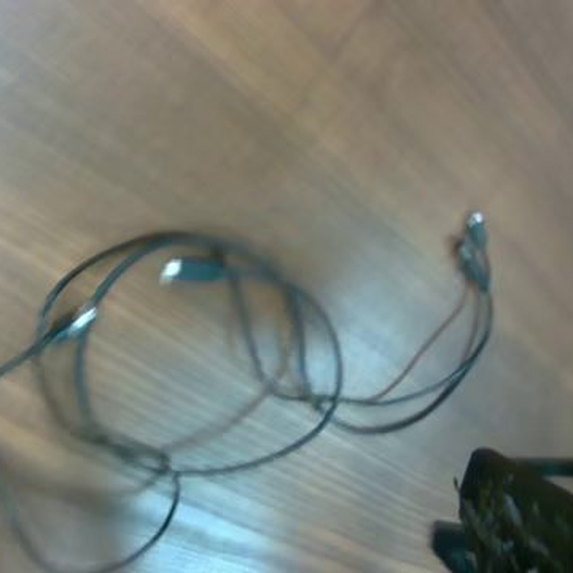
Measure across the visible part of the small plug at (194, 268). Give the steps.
Physical size: about 4.0 cm
Edges: (162, 271), (225, 267)
Size in pixels = sqrt((225 - 162)^2 + (271 - 267)^2) = 63 px
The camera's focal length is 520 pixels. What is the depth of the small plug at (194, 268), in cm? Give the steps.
Depth = focal length * physical size / size in pixels = 520 * 4.0 / 63 = 33.0 cm
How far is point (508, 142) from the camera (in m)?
0.385
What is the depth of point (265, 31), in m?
0.294
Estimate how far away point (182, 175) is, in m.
0.297
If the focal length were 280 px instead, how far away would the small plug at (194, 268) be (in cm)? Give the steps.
Depth = focal length * physical size / size in pixels = 280 * 4.0 / 63 = 17.8 cm
